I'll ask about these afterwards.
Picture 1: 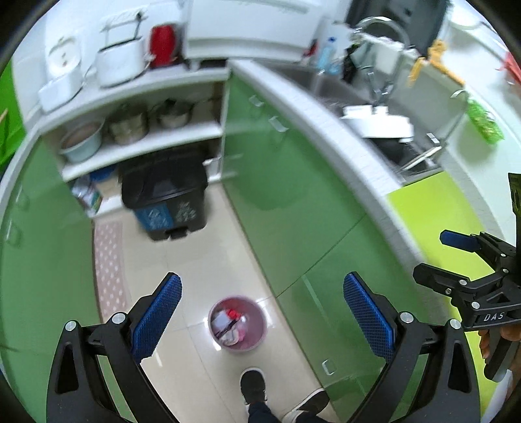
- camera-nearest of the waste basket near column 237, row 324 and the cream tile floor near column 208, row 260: The waste basket.
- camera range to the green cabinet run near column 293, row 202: 55 cm.
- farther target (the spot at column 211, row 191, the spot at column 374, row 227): The spot at column 211, row 191.
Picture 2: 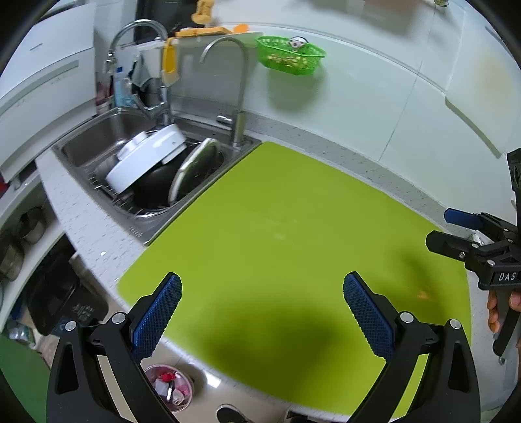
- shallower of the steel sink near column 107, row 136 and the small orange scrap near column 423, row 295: The small orange scrap.
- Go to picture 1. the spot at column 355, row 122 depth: 42 cm.
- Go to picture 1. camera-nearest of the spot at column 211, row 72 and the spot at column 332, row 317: The spot at column 332, row 317.
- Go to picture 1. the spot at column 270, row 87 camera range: 45 cm.
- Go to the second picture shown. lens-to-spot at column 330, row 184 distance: 44 cm.
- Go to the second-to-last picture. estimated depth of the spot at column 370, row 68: 54 cm.
